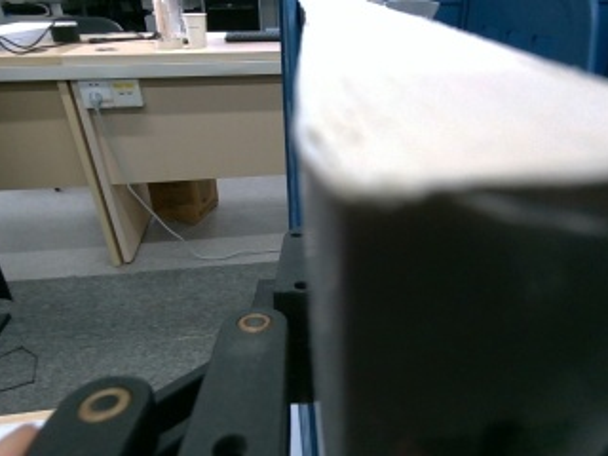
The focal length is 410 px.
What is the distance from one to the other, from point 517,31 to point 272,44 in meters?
1.375

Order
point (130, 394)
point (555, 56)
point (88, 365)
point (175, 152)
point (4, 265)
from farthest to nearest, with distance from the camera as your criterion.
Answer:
point (4, 265) > point (175, 152) > point (88, 365) > point (555, 56) > point (130, 394)

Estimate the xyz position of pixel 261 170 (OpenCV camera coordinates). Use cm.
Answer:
(-15.0, -20.5, 146.9)

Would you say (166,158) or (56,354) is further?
(166,158)

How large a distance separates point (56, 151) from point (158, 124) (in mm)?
342

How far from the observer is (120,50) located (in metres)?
1.289

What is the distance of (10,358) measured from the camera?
1.219 meters

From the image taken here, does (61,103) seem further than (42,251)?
No

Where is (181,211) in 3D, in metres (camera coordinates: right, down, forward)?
(-0.532, -0.070, 1.822)

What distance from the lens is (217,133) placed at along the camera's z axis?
138.0 cm

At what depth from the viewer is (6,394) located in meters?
1.115

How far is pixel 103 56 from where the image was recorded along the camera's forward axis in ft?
3.992

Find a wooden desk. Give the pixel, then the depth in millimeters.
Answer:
(63, 114), 1294 millimeters

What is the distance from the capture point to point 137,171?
142.8cm

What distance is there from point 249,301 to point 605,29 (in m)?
1.304

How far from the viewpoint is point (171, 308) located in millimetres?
1385

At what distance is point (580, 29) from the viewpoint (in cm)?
10.1

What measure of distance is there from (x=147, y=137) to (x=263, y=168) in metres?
0.389
